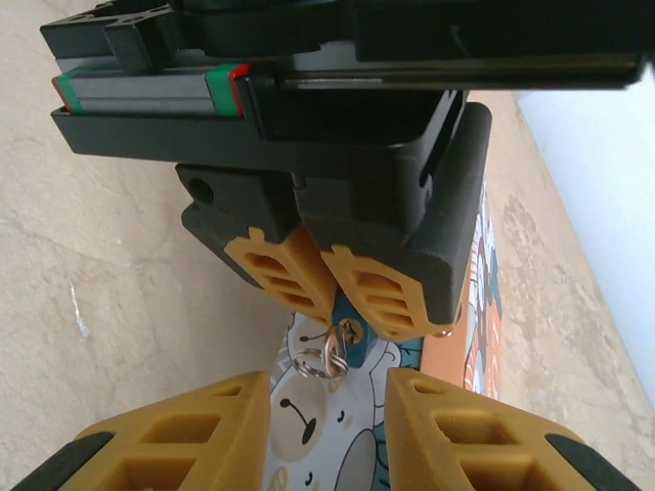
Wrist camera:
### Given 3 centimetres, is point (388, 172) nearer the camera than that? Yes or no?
no

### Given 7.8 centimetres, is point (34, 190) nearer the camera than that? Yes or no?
no

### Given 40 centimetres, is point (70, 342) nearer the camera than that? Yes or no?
yes

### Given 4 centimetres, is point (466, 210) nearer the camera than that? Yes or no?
no

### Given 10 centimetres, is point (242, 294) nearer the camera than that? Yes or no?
no

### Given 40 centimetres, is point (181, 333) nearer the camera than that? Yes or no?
yes

